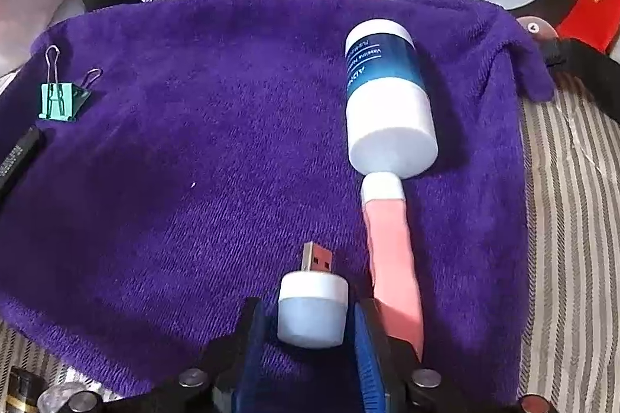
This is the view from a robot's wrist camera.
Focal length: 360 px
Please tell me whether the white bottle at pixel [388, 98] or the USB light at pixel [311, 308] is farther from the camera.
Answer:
The white bottle is further away.
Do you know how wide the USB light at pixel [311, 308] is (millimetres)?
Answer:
My estimate is 22 millimetres.
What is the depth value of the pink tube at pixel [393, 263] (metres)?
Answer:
Roughly 0.124 metres.
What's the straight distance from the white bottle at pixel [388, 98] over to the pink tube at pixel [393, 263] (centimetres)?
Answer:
Approximately 6.2 centimetres.
